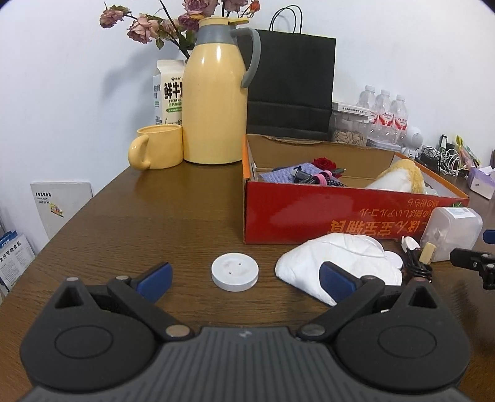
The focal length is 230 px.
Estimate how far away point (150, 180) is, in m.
0.38
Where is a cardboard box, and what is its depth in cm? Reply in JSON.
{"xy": [281, 214], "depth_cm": 21.5}
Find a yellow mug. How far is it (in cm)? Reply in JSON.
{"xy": [157, 147], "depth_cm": 40.9}
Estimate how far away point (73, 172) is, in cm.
72.5
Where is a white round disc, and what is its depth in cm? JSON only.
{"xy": [234, 271], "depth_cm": 19.0}
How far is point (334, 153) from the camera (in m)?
0.41
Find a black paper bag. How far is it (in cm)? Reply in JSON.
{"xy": [289, 92], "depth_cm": 52.5}
